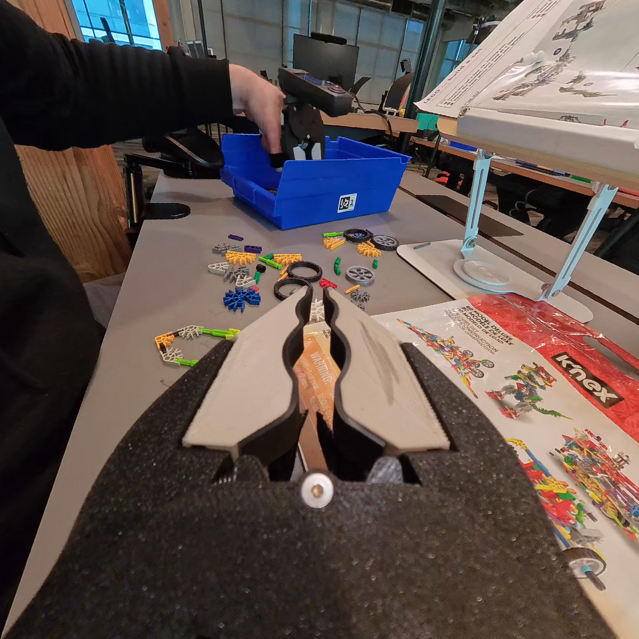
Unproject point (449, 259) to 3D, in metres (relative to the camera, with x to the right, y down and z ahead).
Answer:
(0.200, -0.092, 0.412)

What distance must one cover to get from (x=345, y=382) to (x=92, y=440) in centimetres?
18.2

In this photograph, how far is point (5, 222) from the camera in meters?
0.18

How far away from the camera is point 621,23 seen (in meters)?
0.25

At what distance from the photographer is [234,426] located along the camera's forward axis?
67 millimetres

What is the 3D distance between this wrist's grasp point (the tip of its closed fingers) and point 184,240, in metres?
0.31

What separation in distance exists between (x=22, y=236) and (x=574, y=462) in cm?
41.3

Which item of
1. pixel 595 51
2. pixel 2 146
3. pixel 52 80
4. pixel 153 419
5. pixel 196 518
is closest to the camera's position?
pixel 196 518

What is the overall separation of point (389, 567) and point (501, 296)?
379 millimetres

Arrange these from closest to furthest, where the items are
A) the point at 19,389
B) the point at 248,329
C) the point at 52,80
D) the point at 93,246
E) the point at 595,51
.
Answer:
the point at 248,329 → the point at 19,389 → the point at 595,51 → the point at 52,80 → the point at 93,246

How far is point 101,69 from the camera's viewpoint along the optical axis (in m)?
0.35

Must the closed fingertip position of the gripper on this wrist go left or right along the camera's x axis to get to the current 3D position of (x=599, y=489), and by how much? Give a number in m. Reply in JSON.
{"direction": "right", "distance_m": 0.179}

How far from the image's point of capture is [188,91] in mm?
394

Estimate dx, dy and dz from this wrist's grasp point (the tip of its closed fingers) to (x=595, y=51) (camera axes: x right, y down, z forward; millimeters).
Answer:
(268, -246, 108)

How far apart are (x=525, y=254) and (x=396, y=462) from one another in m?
0.56

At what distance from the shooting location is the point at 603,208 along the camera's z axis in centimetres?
24.8

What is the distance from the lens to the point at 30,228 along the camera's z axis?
0.648 feet

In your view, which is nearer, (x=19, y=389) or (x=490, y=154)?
(x=19, y=389)

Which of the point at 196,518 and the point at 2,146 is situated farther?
the point at 2,146

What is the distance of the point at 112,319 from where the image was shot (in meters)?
0.25

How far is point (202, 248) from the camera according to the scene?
367 mm

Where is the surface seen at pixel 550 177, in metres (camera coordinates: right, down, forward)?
(1.239, -0.758, 1.435)

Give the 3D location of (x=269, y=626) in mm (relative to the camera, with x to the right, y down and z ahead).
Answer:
(-7, 42, 37)

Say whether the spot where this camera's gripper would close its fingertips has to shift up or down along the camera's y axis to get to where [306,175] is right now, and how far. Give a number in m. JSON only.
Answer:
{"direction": "up", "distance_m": 0.196}

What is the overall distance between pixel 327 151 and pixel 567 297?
0.54 metres

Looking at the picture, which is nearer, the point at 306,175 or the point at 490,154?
the point at 490,154

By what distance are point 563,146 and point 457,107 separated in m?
0.18
